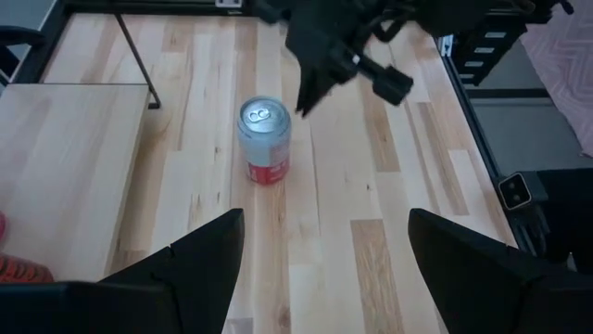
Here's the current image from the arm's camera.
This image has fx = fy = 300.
Question: To grasp the can @ (264, 116), what opening width is needed?
Answer: 0.057 m.

